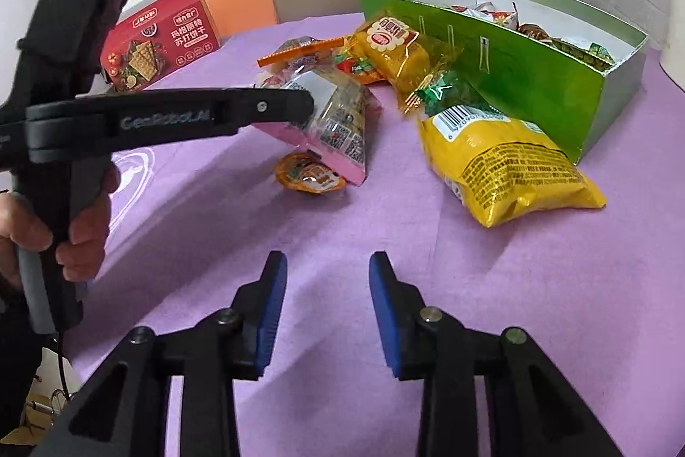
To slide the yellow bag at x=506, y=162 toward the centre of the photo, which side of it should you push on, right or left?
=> Right
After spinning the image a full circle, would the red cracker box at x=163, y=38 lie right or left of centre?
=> Left
